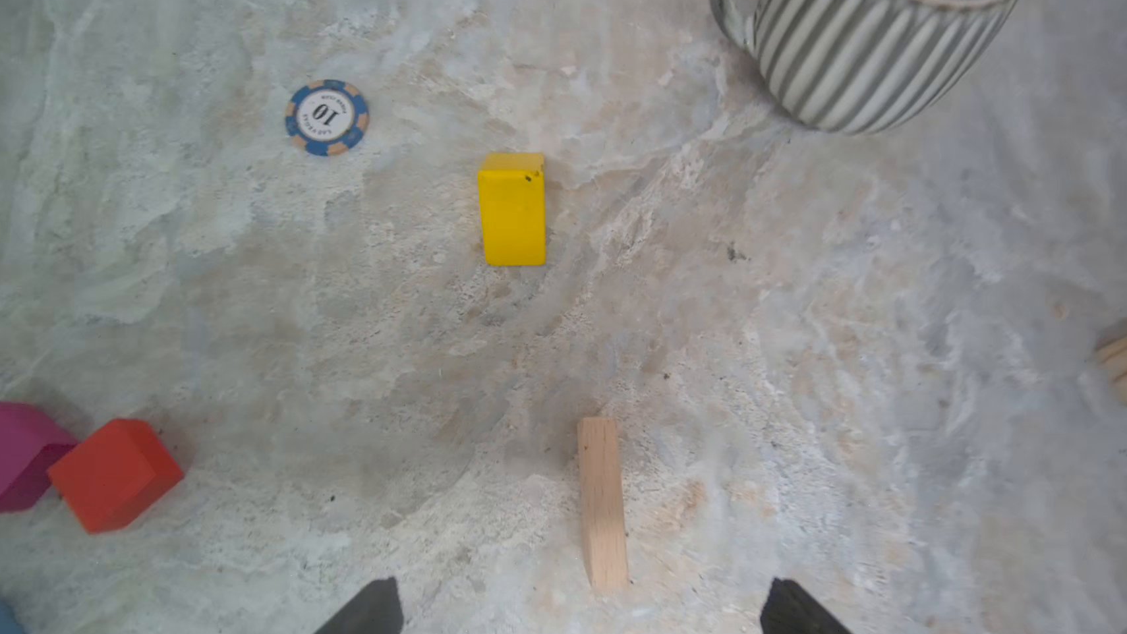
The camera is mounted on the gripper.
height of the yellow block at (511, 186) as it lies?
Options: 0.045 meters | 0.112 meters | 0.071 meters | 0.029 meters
0.029 meters

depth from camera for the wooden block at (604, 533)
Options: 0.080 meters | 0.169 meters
0.169 meters

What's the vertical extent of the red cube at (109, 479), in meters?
0.015 meters

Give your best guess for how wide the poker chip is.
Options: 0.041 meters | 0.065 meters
0.041 meters

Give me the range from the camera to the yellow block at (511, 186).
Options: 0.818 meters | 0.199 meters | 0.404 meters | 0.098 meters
0.199 meters

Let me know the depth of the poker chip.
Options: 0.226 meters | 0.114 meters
0.226 meters

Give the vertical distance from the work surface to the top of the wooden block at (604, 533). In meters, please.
0.030 meters

